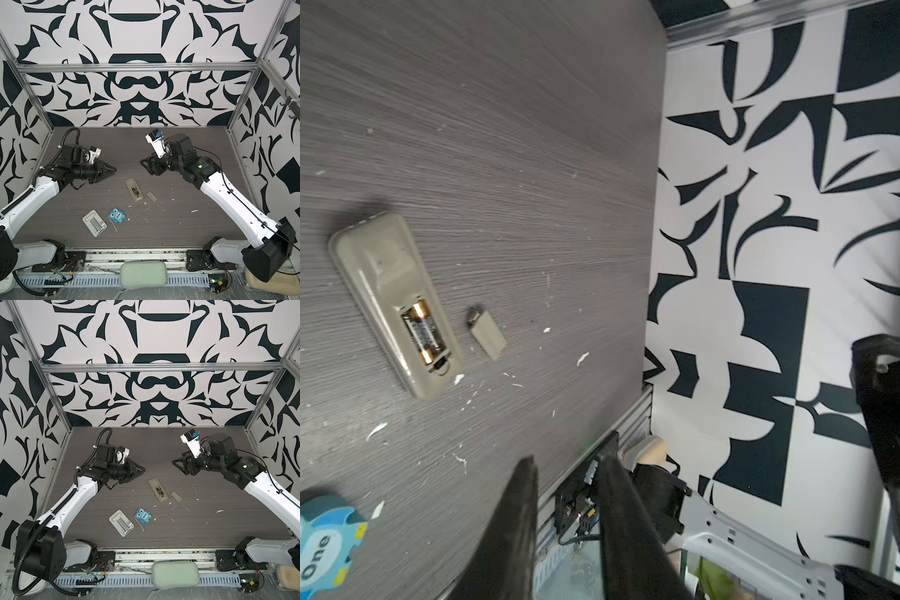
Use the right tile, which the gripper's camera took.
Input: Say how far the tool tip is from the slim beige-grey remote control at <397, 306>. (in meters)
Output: roughly 0.182 m
